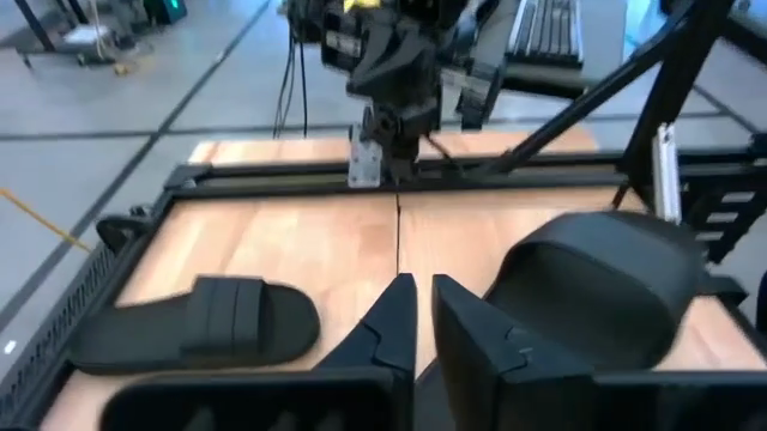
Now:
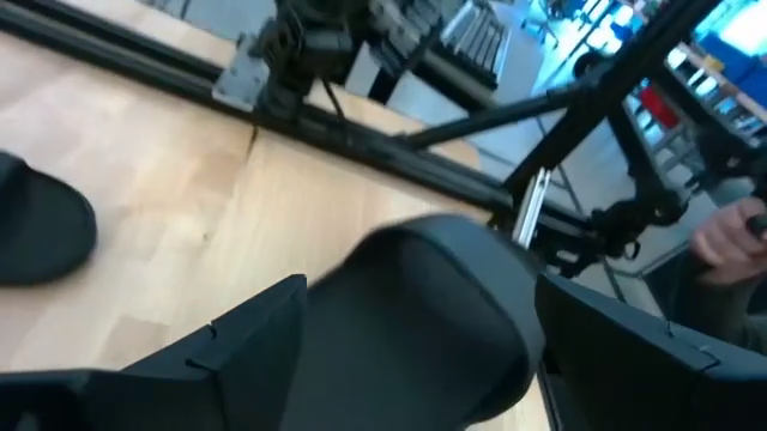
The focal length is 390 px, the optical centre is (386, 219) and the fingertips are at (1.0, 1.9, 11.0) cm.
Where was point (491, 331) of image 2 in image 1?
[637, 300]
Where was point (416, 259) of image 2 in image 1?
[555, 261]
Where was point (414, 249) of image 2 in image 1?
[549, 254]
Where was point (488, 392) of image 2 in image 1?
[652, 343]
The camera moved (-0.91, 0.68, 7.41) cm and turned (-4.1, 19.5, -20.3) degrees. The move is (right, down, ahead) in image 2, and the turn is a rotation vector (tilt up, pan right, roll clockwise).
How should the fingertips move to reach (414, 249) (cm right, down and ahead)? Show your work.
Same point in image 1: (549, 254)
Lens distortion: small, but the shift is too small to rely on once the turn is undone
Depth ≈ 17.7 cm
Right of the camera = (x - centre x) × depth / focal length = (414 - 386) × 17.7 / 390 = 1.3 cm
Down from the camera = (y - centre y) × depth / focal length = (249 - 219) × 17.7 / 390 = 1.4 cm
Offset = (right, down, depth) - fingertips = (1.3, 1.4, 17.7) - (1.0, 1.9, 11.0) = (0.3, -0.5, 6.7) cm
Between the fingers? no
